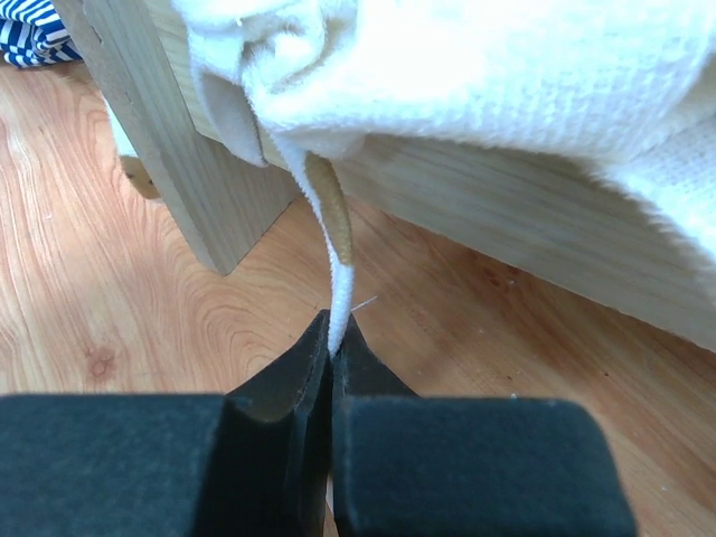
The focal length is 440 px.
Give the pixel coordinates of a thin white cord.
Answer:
(333, 281)

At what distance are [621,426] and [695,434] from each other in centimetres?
2.5

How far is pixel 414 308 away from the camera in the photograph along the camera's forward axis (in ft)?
0.601

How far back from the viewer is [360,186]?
0.115m

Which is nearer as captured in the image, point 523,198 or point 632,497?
point 523,198

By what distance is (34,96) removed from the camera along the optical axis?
0.903 feet

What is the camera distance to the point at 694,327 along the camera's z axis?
87mm

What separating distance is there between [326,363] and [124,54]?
0.094 meters

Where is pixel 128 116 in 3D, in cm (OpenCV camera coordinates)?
(-6.6, -4.3, 12.5)

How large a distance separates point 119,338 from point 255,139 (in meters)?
0.108

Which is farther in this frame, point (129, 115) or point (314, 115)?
point (129, 115)

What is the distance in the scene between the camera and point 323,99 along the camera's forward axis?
0.066 meters

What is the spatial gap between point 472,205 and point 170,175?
0.324 feet

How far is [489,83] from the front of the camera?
0.054 m

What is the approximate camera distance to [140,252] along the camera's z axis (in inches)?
8.03

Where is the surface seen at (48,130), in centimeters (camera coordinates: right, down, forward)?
(-18.2, -8.0, 25.6)

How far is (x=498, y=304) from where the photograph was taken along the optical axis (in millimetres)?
183

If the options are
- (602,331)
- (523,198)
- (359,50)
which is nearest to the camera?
(359,50)
